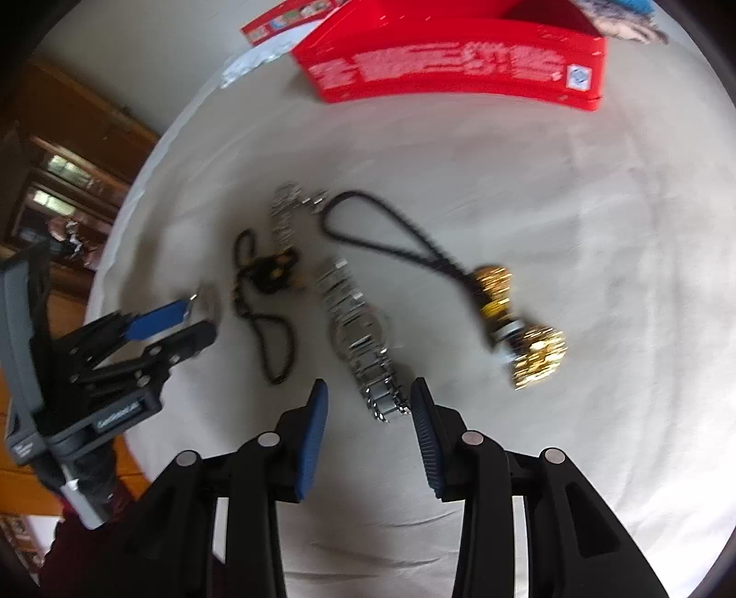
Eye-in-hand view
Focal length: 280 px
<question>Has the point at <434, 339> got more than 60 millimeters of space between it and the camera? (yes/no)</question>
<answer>Yes.</answer>
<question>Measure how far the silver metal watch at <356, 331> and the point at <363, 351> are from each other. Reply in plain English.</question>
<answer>In the real scene, the silver metal watch at <356, 331> and the point at <363, 351> are separated by 11 millimeters, point to point.</answer>
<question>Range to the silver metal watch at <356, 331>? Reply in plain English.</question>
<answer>The distance between the lens and the silver metal watch at <356, 331> is 138 millimeters.</answer>
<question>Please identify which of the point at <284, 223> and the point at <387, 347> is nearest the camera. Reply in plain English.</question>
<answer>Between the point at <284, 223> and the point at <387, 347>, the lens is nearest to the point at <387, 347>.</answer>
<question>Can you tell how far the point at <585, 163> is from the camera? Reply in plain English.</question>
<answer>The distance from the camera to the point at <585, 163> is 114 millimeters.</answer>
